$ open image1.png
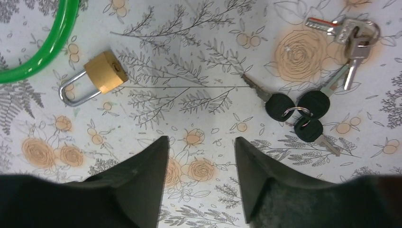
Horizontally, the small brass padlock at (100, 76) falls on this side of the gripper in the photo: left
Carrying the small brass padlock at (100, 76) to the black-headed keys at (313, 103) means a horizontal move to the right in the frame.
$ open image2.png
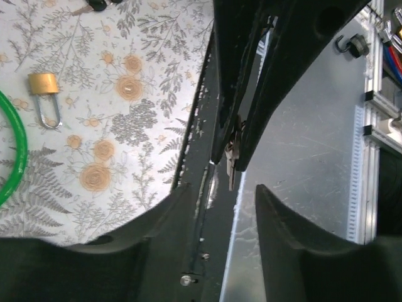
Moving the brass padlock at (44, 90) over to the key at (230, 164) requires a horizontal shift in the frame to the right.
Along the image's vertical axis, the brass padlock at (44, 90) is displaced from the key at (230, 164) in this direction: up.
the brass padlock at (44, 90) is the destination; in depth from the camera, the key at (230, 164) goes farther
